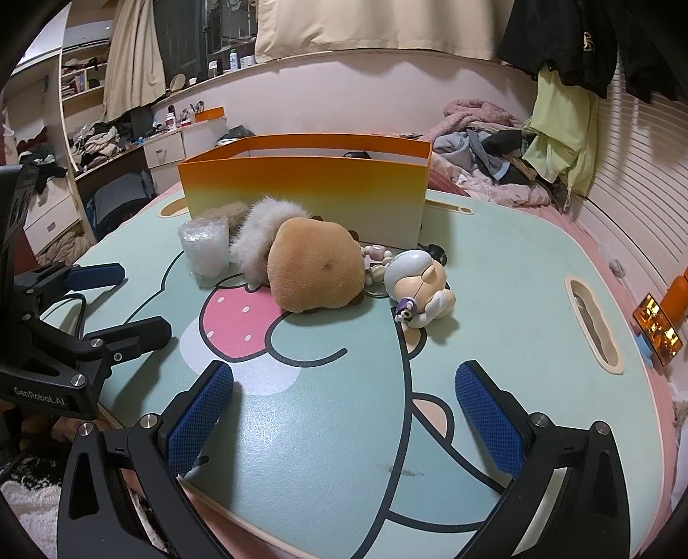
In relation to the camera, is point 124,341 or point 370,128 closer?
point 124,341

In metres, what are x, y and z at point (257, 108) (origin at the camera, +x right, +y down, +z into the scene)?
(-0.475, -1.008, 1.156)

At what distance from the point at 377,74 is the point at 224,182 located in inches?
47.84

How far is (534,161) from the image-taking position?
0.714 meters

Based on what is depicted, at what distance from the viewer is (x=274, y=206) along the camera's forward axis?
0.497 ft

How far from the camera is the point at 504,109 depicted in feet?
2.822

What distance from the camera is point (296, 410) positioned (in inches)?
4.04

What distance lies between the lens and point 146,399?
9.8 cm

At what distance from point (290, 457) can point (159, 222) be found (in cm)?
31.1

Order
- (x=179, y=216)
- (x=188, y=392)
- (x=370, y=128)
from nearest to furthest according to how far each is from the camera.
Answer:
(x=188, y=392), (x=179, y=216), (x=370, y=128)

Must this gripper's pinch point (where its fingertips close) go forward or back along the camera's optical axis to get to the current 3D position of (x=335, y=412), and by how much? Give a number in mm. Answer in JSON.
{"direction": "back", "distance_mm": 27}

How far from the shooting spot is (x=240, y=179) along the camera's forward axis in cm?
19.2

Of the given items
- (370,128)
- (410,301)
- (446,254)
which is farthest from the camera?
(370,128)

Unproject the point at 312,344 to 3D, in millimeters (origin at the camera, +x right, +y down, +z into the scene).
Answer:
(-16, 27, 130)

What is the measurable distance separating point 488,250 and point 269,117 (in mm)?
1440

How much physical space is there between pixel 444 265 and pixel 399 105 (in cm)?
121.5

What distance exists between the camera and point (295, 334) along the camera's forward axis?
5.31 inches

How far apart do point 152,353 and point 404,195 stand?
0.185 metres

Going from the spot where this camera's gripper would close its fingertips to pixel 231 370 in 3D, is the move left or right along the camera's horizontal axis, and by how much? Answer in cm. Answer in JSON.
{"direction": "left", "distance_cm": 5.1}

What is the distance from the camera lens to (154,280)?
173mm

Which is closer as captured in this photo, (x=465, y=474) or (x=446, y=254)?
(x=465, y=474)

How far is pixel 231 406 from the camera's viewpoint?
4.01 inches

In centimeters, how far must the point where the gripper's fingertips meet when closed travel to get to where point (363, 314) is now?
3.0

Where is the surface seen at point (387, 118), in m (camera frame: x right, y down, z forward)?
(0.211, -0.828, 1.074)

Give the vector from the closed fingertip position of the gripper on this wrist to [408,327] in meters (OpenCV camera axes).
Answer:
(0.033, -0.017, 0.008)

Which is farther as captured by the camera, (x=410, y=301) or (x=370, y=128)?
(x=370, y=128)

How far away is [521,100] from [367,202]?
4.395 ft
